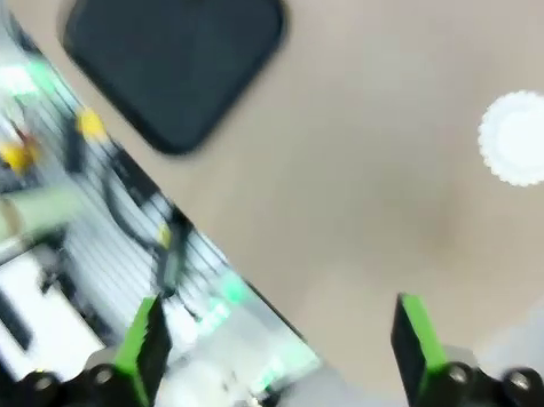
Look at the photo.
Input: From this vantage point, how far off is the bare coaster at column 523, row 138?
(A) 616 mm
(B) 219 mm
(C) 367 mm
(D) 130 mm
Output: (C)
Input: Based on this photo, what's the distance between the point at column 125, row 127 and the bare coaster at column 523, row 138?
(A) 133 mm
(B) 503 mm
(C) 207 mm
(D) 323 mm
Output: (B)
Input: How far does the camera sit from the table at column 363, row 44?
(A) 406 mm
(B) 749 mm
Output: (A)
Input: Can you tell how far the black tray at column 192, row 56 is from the camera?
(A) 485 mm
(B) 333 mm
Output: (A)
Input: Give me the difference in range between the point at column 134, row 141 and the point at column 349, row 208, the first being farther.
(A) 42 mm
(B) 91 mm
Output: (B)
Input: How far is the point at column 332, row 316 from where the picture was taken?
(A) 1625 mm
(B) 517 mm
(C) 917 mm
(D) 292 mm
Output: (B)
Input: distance camera the point at column 297, row 233
(A) 235 mm
(B) 51 mm
(C) 501 mm
(D) 110 mm
Output: (C)
Input: Estimate how far from the lens the point at column 125, row 127 is.
(A) 555 mm
(B) 312 mm
Output: (A)
